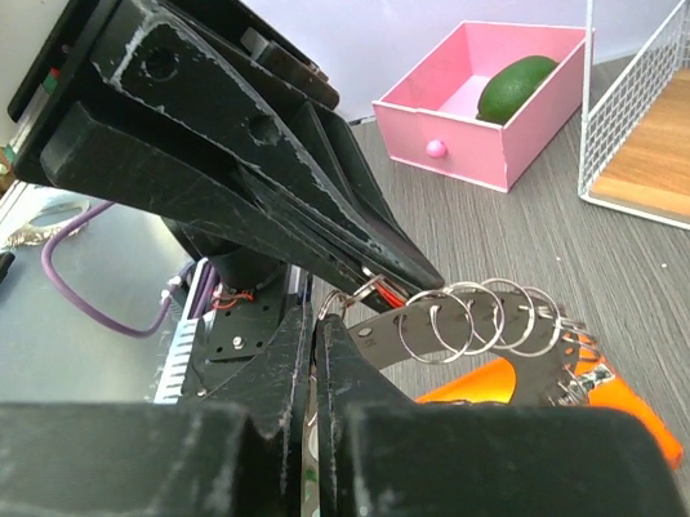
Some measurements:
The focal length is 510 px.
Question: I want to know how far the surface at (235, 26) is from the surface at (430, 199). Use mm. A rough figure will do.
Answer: 373

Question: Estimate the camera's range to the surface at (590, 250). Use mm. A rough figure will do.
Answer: 412

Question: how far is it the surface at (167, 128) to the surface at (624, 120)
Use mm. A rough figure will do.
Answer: 444

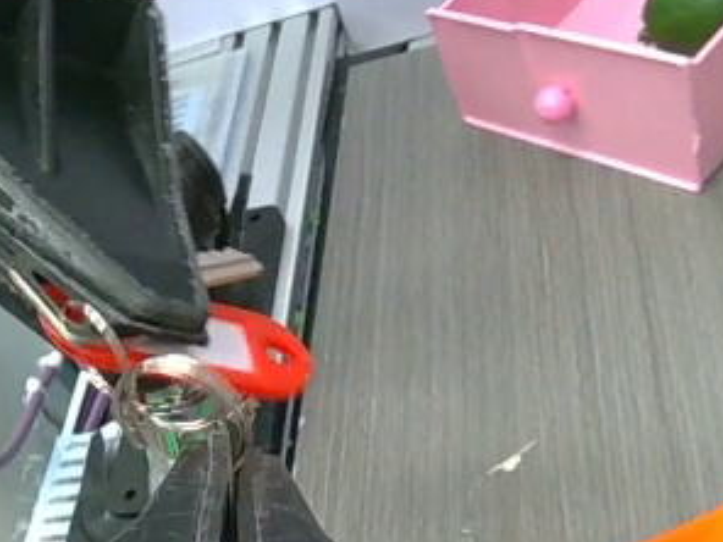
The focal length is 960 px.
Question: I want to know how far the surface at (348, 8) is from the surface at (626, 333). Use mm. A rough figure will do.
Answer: 376

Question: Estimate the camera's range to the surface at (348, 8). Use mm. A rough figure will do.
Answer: 710

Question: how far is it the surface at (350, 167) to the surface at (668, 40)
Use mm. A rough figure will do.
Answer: 182

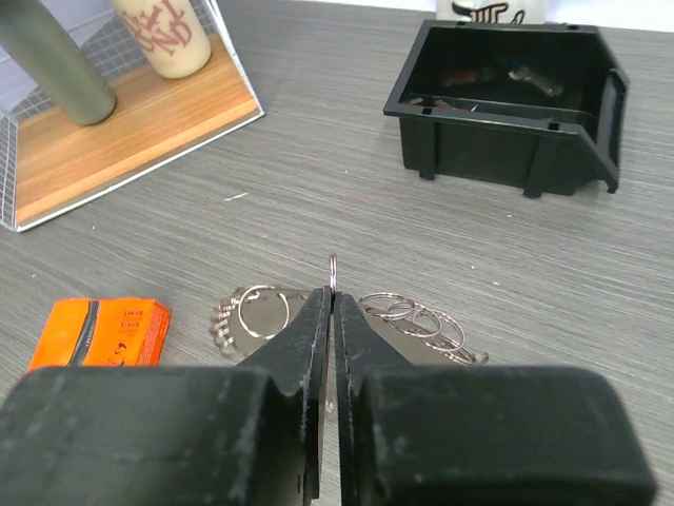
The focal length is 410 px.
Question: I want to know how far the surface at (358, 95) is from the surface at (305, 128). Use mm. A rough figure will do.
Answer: 70

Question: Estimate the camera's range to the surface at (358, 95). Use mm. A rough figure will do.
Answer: 452

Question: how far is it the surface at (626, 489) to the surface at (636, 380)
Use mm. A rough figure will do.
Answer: 299

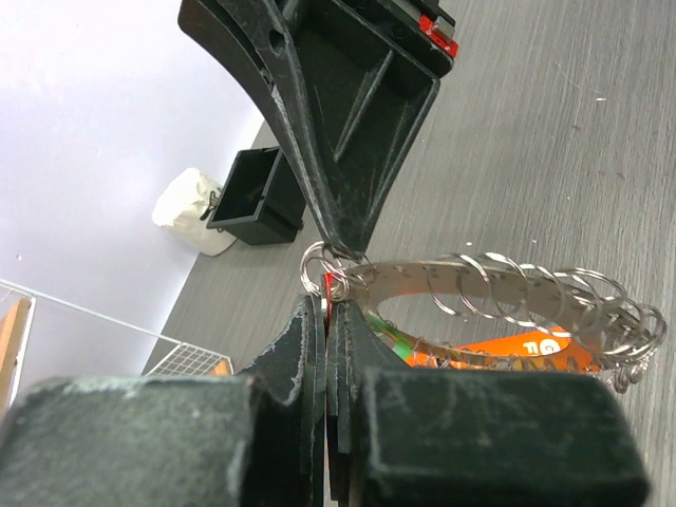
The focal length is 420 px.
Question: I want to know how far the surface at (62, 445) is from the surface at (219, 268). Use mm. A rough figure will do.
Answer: 679

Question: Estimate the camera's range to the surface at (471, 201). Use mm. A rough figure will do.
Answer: 434

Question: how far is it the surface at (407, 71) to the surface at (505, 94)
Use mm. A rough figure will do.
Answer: 369

